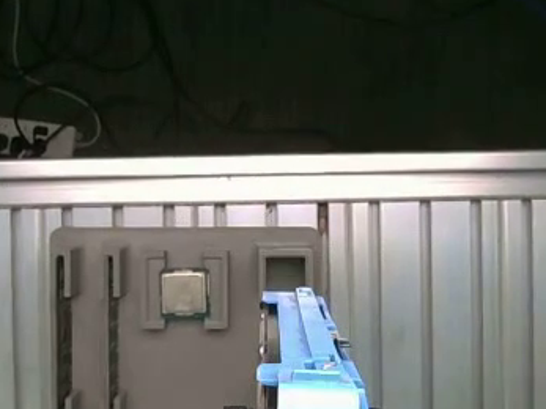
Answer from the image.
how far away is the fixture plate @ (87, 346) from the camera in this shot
47.1 cm
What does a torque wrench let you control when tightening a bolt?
The tightening torque applied
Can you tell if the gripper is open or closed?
I can't tell from this view, since only the blue part at the bottom edge shows clearly.
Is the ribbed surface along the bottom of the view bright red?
No, it's silver-grey
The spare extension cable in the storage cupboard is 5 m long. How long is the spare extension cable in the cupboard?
The spare extension cable is 5 m long.
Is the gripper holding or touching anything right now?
Nothing that I can see
